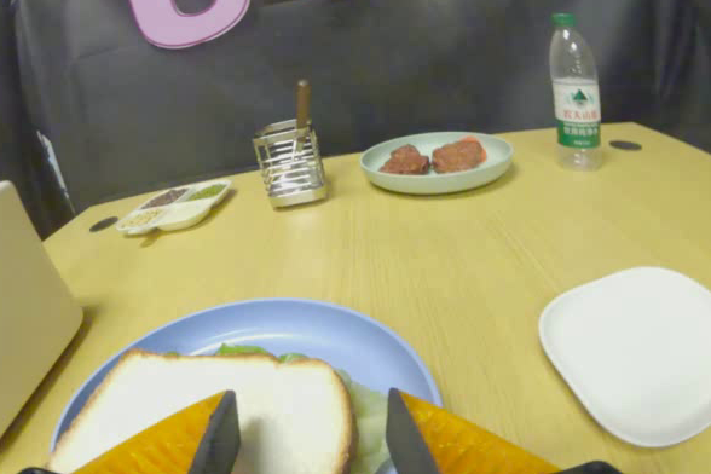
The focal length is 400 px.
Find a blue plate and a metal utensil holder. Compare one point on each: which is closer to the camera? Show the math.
Blue plate: at (312, 331), depth: about 25.3 cm
Metal utensil holder: at (289, 161), depth: about 51.2 cm
Comparison: 25.3 < 51.2
Closer to the camera: blue plate
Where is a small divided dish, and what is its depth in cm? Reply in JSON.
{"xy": [175, 209], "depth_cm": 57.0}
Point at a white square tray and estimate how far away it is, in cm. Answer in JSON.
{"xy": [651, 353], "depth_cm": 17.1}
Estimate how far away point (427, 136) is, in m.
0.606
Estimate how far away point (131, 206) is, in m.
0.709
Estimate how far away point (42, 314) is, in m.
0.269
